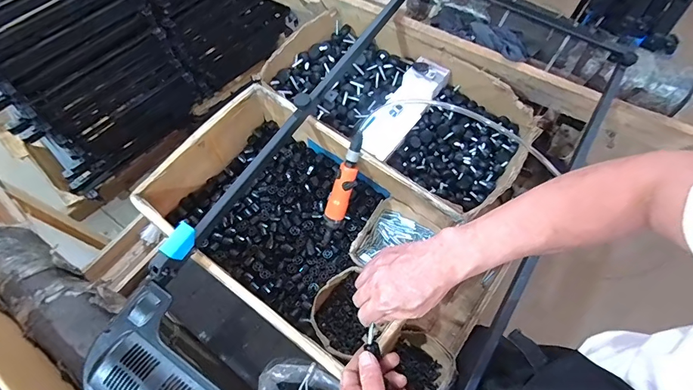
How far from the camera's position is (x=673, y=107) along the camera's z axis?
2.629ft

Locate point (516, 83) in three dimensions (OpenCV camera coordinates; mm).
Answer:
(391, -257, 894)

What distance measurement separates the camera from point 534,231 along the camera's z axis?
1.422ft

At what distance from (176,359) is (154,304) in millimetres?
91

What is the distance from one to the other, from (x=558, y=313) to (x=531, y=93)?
77.0 centimetres

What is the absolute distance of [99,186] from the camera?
1545mm

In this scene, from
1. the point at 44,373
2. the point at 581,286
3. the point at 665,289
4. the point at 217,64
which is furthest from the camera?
the point at 217,64

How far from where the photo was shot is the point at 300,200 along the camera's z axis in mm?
848

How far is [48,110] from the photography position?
1430 mm

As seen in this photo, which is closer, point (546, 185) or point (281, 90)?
point (546, 185)

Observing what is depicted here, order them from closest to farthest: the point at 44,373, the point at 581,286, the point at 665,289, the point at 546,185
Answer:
the point at 546,185 → the point at 44,373 → the point at 665,289 → the point at 581,286

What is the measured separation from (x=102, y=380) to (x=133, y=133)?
1.30 metres

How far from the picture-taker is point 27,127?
3.781 ft

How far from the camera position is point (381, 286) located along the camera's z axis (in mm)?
463

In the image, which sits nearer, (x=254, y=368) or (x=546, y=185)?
(x=546, y=185)

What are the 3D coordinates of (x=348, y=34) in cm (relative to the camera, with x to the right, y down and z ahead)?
(0.5, -41.9, 101.0)

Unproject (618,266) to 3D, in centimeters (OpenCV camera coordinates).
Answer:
(79.6, 20.8, 113.3)

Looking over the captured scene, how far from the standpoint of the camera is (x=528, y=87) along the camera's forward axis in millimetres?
884

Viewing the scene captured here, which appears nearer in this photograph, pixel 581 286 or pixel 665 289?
pixel 665 289

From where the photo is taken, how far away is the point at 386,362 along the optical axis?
51.6 centimetres

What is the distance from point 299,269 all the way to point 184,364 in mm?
303

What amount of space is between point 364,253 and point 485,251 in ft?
1.27

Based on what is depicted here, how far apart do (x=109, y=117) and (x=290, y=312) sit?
132.1cm
